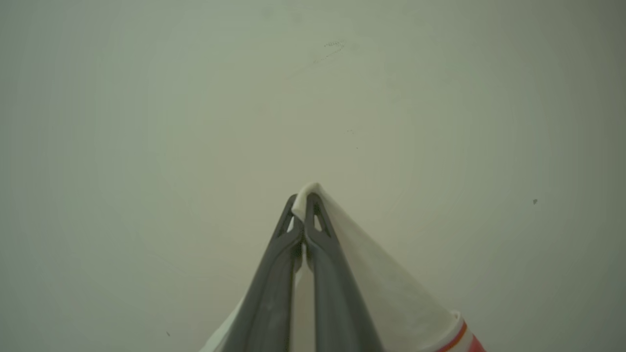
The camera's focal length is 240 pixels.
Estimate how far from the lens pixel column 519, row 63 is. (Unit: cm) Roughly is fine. 34
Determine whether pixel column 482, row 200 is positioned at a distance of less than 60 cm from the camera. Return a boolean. True
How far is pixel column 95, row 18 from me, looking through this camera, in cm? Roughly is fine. 41
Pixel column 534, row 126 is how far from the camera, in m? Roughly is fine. 0.35
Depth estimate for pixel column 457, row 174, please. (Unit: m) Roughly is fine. 0.37
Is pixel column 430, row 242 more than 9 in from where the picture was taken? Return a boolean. True
